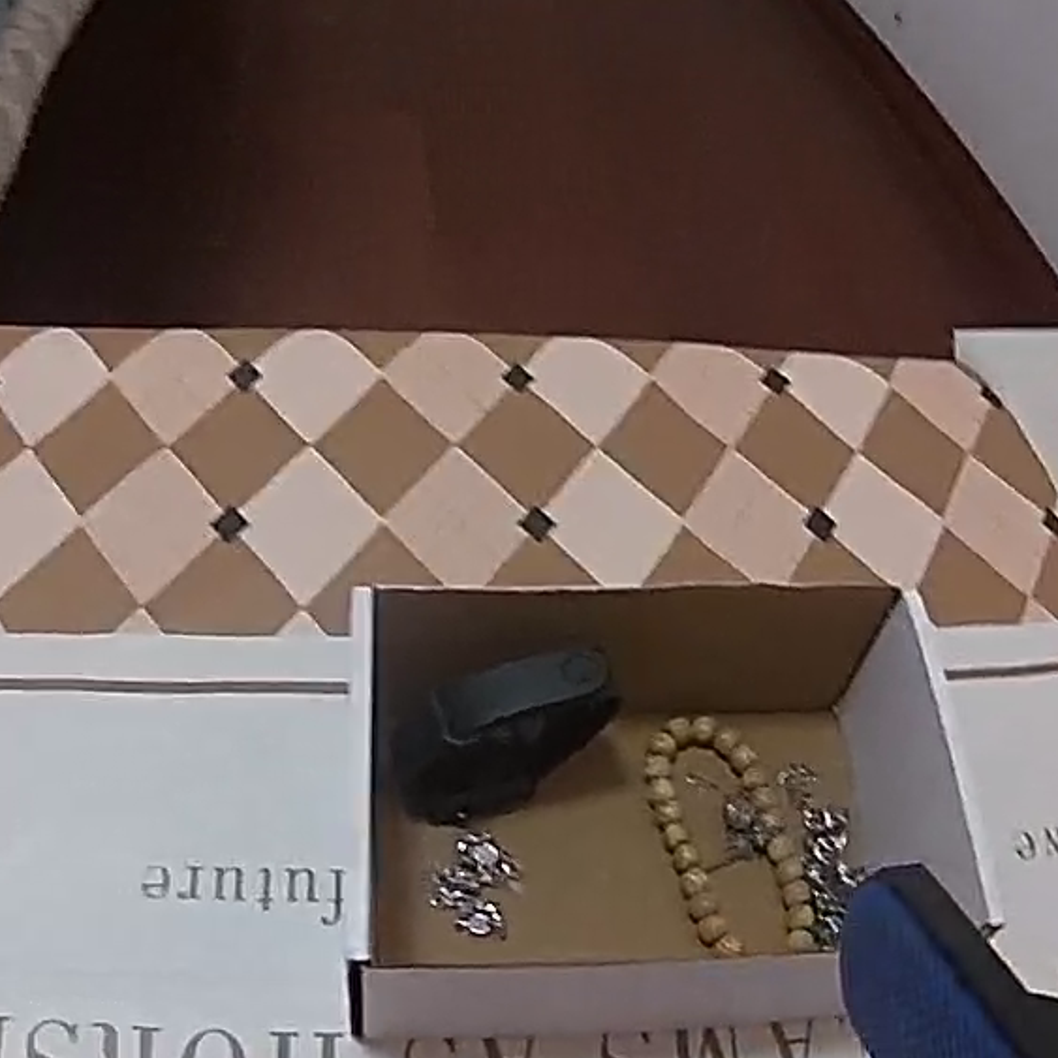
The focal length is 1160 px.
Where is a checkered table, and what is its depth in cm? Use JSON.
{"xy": [279, 427], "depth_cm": 48.5}
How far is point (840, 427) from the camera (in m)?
0.486
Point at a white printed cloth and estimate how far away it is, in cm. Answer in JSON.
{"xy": [15, 820], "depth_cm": 36.9}
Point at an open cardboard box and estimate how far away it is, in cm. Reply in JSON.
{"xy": [934, 746], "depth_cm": 31.3}
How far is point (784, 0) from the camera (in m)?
1.821
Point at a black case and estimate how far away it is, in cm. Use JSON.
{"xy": [506, 722], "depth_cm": 33.9}
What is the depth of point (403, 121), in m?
1.497
